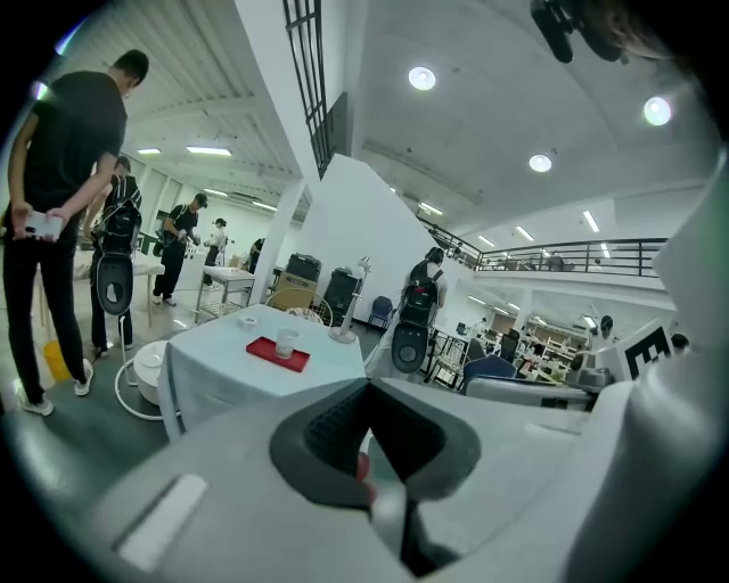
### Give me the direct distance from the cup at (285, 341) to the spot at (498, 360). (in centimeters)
134.2 cm.

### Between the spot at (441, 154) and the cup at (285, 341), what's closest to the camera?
The cup at (285, 341).

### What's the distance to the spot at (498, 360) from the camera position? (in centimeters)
100.9 cm.

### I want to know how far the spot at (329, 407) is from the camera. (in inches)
2.6 in.

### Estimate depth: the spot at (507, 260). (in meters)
4.335 m.

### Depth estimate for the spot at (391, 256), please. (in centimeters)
362.8 cm.

